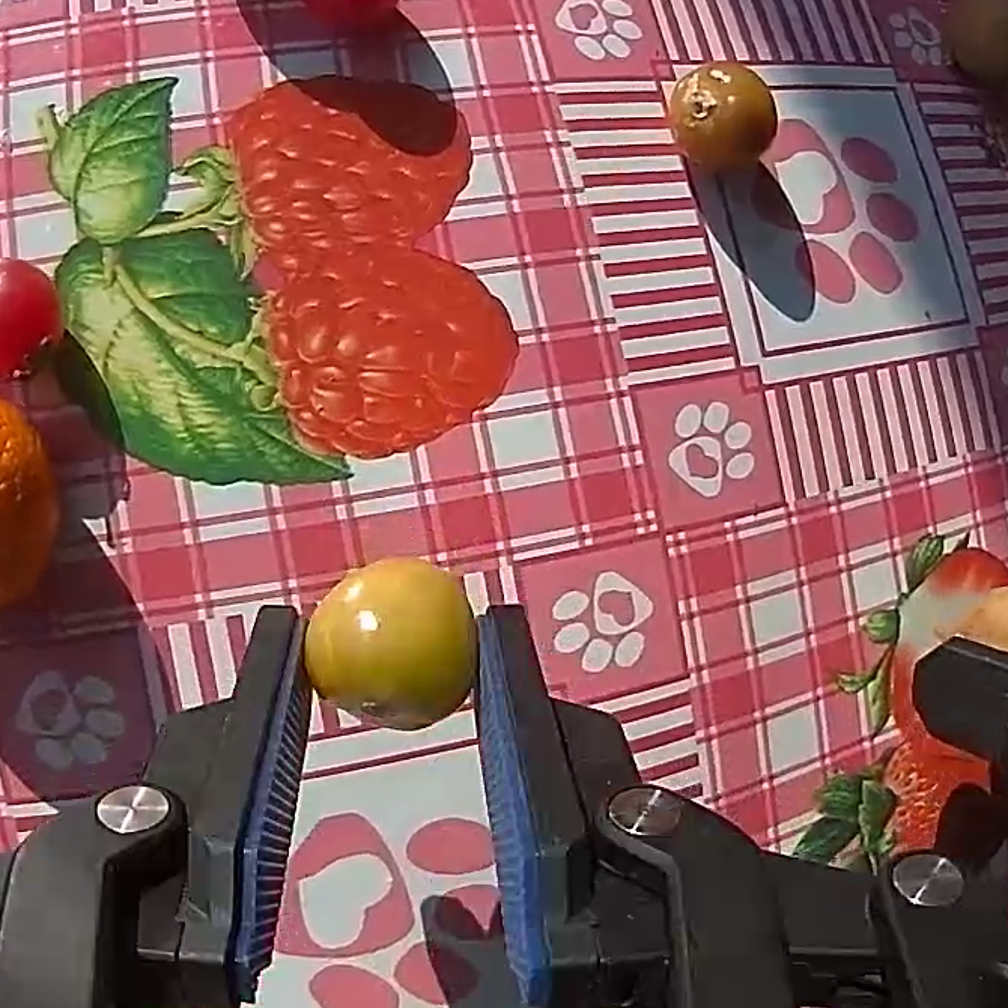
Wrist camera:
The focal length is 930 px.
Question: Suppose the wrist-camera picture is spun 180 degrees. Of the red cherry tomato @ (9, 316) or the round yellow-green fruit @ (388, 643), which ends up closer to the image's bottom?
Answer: the red cherry tomato

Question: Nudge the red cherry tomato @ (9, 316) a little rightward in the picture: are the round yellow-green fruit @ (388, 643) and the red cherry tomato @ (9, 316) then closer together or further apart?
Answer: closer together

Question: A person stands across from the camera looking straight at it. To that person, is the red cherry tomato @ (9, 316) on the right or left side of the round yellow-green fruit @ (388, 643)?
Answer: right

